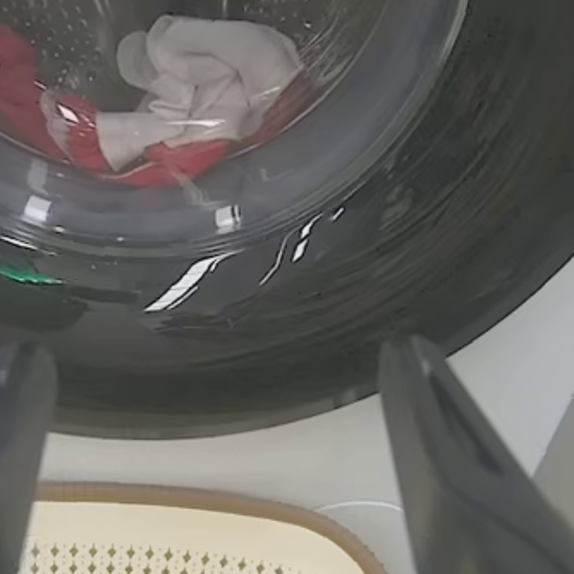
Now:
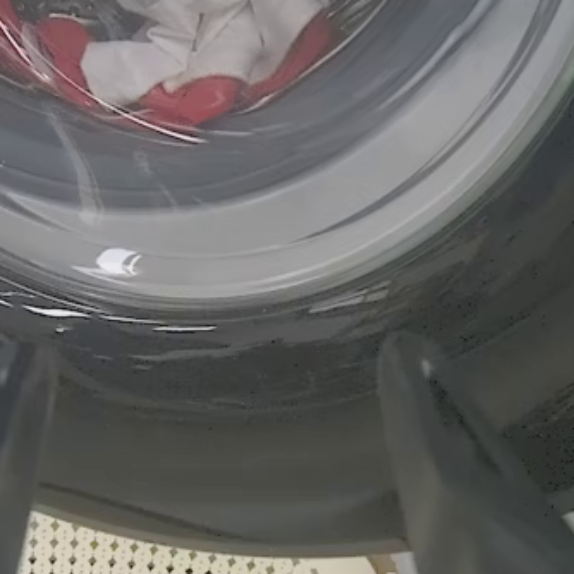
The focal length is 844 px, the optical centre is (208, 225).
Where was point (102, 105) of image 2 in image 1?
[111, 166]
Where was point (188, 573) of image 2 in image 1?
out of view
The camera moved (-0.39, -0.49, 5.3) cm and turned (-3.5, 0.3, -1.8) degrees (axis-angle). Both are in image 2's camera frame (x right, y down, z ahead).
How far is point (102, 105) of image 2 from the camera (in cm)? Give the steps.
In image 1: (111, 166)
Lens distortion: small
Without the rotation = (111, 166) rotated by (3.5, -0.3, 1.8) degrees = (109, 111)
Disparity in x = 109 - 102 = 7 px, too small to triangulate
Estimated depth ~ 42.3 cm
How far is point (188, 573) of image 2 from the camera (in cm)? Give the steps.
In image 1: out of view, so can't triangulate
Estimated depth ~ 52.9 cm
